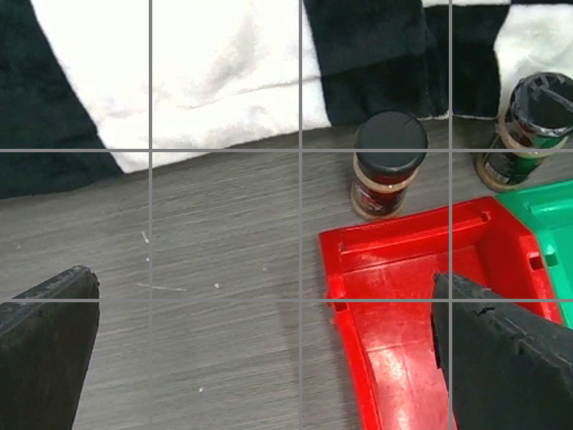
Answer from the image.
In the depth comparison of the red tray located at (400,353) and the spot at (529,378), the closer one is the spot at (529,378).
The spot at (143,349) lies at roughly 15.9 in from the camera.
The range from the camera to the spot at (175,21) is 12.3 in.
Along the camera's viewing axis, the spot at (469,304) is 4.8 in out.
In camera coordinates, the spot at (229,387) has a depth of 15.5 in.
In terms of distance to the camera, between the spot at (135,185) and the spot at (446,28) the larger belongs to the spot at (135,185).
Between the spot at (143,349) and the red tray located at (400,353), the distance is 7.1 in.
